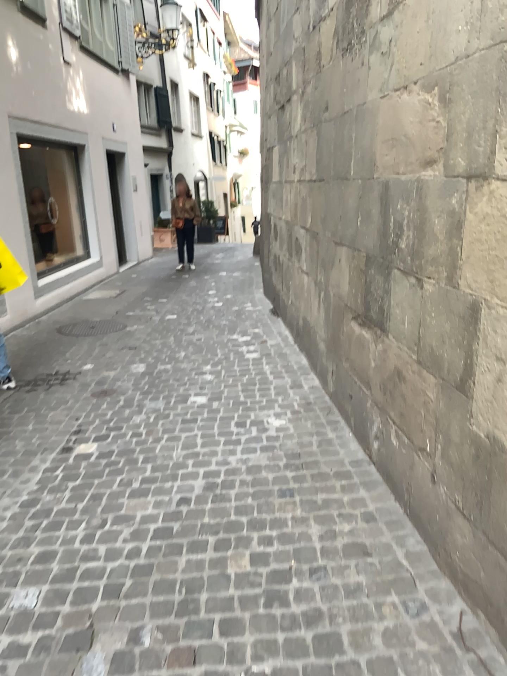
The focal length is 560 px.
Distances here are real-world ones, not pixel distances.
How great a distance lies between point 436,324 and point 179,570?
1330 millimetres

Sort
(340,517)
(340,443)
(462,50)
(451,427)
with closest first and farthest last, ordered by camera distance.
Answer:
(462,50), (451,427), (340,517), (340,443)

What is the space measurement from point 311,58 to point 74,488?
3.12 meters

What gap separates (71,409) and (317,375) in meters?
1.74

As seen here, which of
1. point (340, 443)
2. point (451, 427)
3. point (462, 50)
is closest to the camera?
point (462, 50)

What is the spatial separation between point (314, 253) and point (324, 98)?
3.36 ft

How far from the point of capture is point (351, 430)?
10.4 ft

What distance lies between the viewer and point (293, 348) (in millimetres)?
4840

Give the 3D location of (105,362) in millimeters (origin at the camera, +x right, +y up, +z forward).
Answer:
(-1257, -267, 4836)

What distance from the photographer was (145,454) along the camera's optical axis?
3125mm

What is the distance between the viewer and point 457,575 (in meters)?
1.87

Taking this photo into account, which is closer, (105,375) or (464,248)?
(464,248)

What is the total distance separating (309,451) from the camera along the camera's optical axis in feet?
9.89

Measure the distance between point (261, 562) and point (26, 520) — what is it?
3.83 feet

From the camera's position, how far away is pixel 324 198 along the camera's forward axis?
11.7 feet

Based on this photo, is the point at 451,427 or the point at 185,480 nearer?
the point at 451,427

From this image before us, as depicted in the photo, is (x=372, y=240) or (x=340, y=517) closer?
(x=340, y=517)

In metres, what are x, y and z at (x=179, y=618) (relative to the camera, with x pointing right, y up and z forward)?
(-0.25, -0.98, 1.93)

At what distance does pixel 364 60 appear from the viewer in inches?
107

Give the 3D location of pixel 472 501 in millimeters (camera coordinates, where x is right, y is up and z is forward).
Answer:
(692, -538, 1774)

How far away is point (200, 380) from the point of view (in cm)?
424

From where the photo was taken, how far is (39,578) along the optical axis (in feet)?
7.23

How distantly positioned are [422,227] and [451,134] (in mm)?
377
